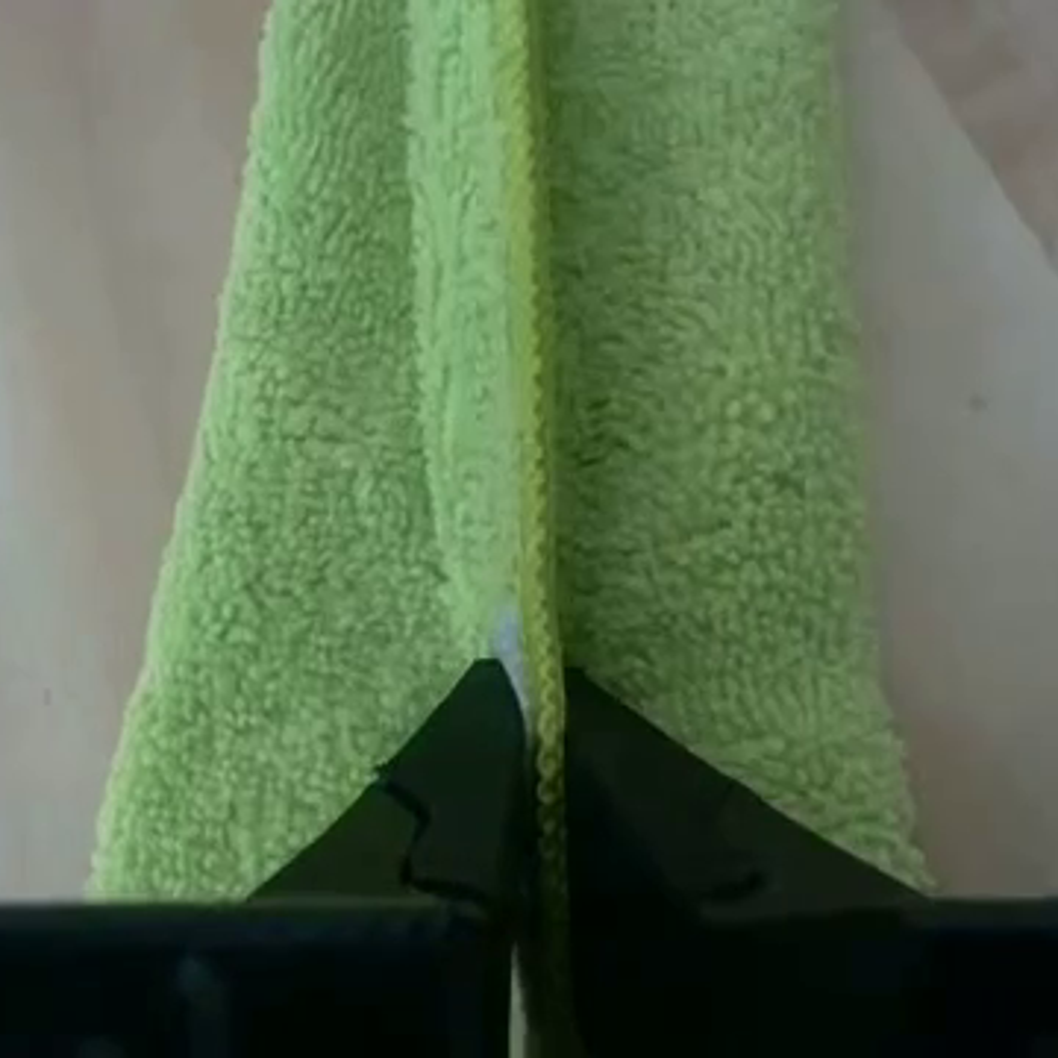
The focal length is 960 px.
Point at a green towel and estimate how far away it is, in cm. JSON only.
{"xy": [342, 589], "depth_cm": 11.6}
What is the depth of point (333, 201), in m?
0.12
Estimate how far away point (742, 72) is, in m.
0.11
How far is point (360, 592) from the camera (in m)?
0.12
